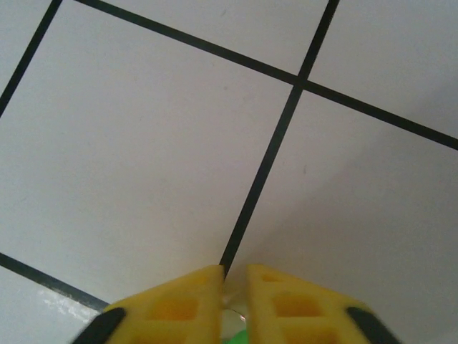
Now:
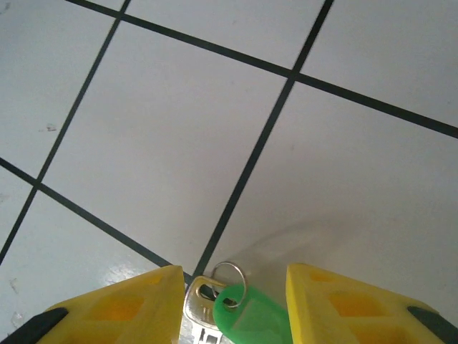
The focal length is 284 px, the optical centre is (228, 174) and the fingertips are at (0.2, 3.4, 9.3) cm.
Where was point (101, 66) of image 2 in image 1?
[37, 58]
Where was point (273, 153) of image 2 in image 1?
[282, 174]
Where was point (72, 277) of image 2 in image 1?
out of view
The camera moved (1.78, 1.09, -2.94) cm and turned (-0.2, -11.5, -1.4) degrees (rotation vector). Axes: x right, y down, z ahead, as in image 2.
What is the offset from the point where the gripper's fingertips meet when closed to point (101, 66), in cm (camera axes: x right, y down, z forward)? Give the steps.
In image 1: (37, 58)
Lens distortion: small
Corrected for the turn = (37, 58) rotated by (0.2, 11.5, 1.4) degrees = (113, 65)
Disparity in x = 113 − 101 = 12 px
Pixels from centre = 113 − 228 = -115 px
Depth = (focal length × move right − pixels from centre × move ahead) / disparity = (284 × 1.78 − (-115) × (-2.94)) / 12 = (505.52 − 338.1) / 12 = 167.42 / 12 = 14.0 cm
Right of the camera ≈ -6.4 cm
Down from the camera ≈ -5.4 cm
From the fingertips = (right, down, depth) − fingertips = (-6.4, -5.4, 14.0) − (0.2, 3.4, 9.3) = (-6.6, -8.8, 4.7) cm
Is that point where the fingertips would close? no
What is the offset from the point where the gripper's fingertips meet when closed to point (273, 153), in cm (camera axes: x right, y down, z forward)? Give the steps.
In image 1: (282, 174)
Lens distortion: small
Corrected for the turn = (282, 174) rotated by (0.2, 11.5, 1.4) degrees = (344, 175)
Disparity in x = 344 − 273 = 71 px
Pixels from centre = 344 − 228 = 116 px
Depth = (focal length × move right − pixels from centre × move ahead) / disparity = (284 × 1.78 − 116 × (-2.94)) / 71 = (505.52 − (-341.04)) / 71 = 846.56 / 71 = 11.9 cm
Right of the camera = (x − centre x) × depth / focal length = (273 − 228) × 11.9 / 284 = 1.9 cm
Down from the camera = (y − centre y) × depth / focal length = (153 − 174) × 11.9 / 284 = -0.9 cm
From the fingertips = (right, down, depth) − fingertips = (1.9, -0.9, 11.9) − (0.2, 3.4, 9.3) = (1.7, -4.3, 2.6) cm
Is that point where the fingertips would close? no
